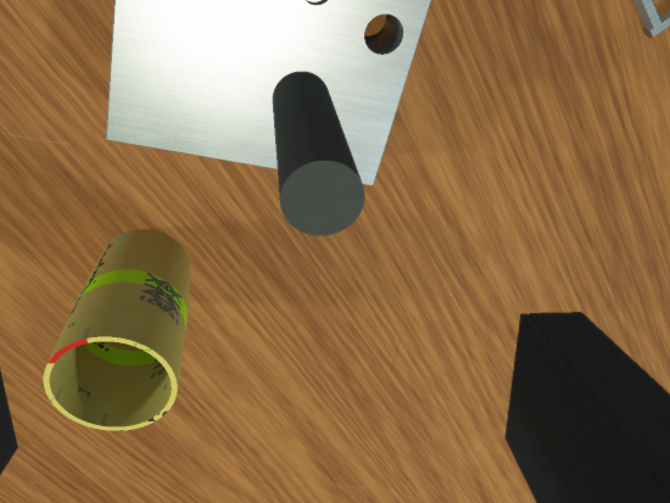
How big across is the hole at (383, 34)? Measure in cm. 1.2
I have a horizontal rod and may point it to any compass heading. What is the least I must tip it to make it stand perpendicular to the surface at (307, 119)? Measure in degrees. 0
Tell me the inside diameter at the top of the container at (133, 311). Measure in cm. 3.8
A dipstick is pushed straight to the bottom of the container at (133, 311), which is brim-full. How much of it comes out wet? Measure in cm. 6.2
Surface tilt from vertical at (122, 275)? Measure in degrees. 2
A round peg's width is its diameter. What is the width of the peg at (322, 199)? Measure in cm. 1.8
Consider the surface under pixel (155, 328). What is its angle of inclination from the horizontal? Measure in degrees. 90
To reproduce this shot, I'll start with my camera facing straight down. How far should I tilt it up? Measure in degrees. 34
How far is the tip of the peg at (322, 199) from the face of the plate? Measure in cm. 6.7
